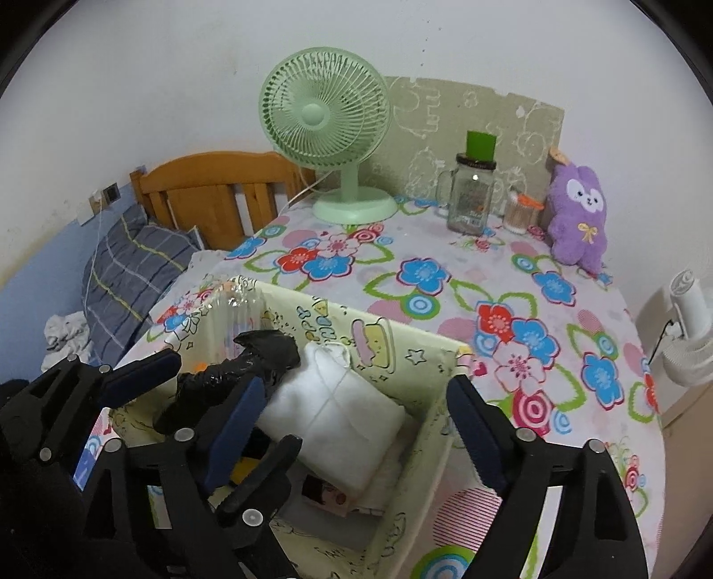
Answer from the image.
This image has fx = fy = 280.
Is it more than 27 cm from the camera to the white pouch at pixel (333, 413)? (Y/N)
N

Which is closest to the camera between the green fan at pixel (327, 120) and the pale yellow fabric bin at pixel (401, 352)?
pale yellow fabric bin

Depth estimate for point (580, 392), please. Answer in cm. Number only.
21.7

Checking: how far is point (215, 478) from my camera right now? Answer in cm. Number only.
6.1

between the wooden headboard at pixel (209, 196) and the purple plush toy at pixel (577, 213) which is further from camera
wooden headboard

Need depth of point (404, 146) from the camera. Answer in cm. Number only.
52.8

What is the distance between the camera and the table at pixel (556, 285)? Answer in cm. Number only.
35.2

